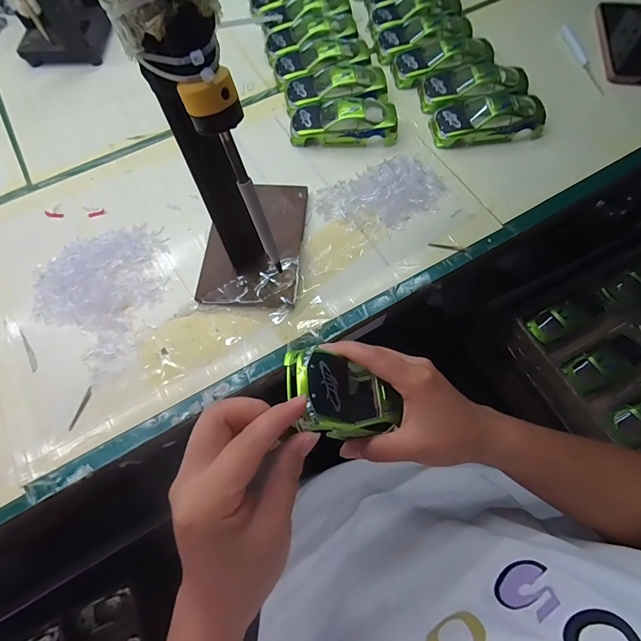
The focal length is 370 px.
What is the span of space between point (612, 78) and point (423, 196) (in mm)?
320

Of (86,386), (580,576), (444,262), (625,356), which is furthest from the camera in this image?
(625,356)

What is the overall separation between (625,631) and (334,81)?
1.757ft

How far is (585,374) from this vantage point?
492 mm

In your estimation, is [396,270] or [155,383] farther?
[396,270]

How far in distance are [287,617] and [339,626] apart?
10.2 centimetres

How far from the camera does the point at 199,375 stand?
1.129ft

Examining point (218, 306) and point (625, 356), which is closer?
point (218, 306)

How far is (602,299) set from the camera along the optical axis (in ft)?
1.761

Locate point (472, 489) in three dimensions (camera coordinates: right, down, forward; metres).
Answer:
(0.157, 0.174, 0.378)

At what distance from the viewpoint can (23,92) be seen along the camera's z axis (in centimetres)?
49.5

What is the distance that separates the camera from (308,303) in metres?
0.369

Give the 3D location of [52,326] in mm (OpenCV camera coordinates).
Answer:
(-266, 6, 364)

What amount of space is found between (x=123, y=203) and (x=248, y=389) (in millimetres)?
272

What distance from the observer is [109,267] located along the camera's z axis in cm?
38.3

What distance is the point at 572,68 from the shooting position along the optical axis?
49.4 centimetres

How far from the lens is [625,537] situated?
0.283m

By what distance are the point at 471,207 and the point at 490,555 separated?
0.334m

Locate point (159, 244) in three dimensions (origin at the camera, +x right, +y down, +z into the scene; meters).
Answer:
(-0.176, -0.083, 0.401)

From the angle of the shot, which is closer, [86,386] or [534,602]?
[534,602]

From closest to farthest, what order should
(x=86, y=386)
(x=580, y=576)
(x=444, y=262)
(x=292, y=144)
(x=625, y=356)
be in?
(x=580, y=576) → (x=86, y=386) → (x=444, y=262) → (x=292, y=144) → (x=625, y=356)

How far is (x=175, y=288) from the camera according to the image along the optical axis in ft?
1.250

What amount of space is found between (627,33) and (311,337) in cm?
83.3
